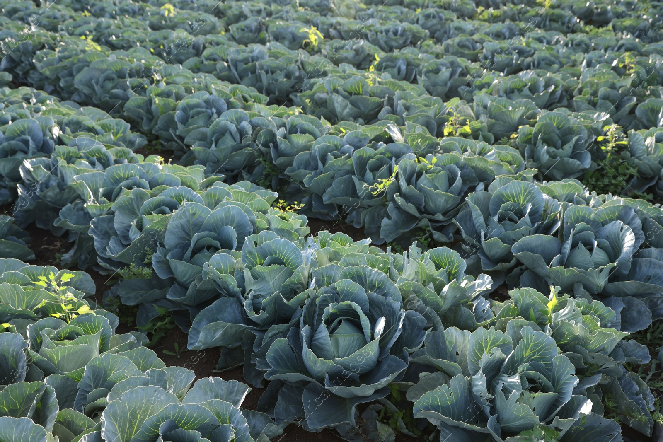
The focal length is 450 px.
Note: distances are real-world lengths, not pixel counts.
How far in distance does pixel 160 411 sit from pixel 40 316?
1344 millimetres

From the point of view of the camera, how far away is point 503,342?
95.3 inches

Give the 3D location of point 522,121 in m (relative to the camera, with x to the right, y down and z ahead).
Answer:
(2.27, -1.18, 5.40)

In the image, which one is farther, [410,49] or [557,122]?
[410,49]

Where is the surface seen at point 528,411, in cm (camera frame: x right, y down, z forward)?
(94, 91, 217)

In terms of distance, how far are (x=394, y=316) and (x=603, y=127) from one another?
409 cm

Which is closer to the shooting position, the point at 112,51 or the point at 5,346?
the point at 5,346

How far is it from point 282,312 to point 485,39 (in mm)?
7698

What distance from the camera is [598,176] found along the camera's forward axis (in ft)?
16.6

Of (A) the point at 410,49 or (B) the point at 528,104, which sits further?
(A) the point at 410,49

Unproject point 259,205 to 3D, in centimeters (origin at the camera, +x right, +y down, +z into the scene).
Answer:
(-57, -12, 362)

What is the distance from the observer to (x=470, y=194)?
384 centimetres

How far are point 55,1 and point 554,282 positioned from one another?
1314 centimetres

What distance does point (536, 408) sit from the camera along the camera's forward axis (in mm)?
2281

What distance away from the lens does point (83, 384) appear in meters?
2.16

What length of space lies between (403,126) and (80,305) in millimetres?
3613

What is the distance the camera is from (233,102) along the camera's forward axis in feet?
18.3

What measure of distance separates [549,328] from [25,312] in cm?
301

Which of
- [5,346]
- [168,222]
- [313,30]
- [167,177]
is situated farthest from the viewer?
[313,30]

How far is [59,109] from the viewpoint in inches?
206

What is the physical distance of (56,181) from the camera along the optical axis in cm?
410

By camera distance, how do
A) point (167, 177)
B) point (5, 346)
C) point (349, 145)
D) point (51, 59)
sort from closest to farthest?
1. point (5, 346)
2. point (167, 177)
3. point (349, 145)
4. point (51, 59)

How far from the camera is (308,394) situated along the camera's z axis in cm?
257
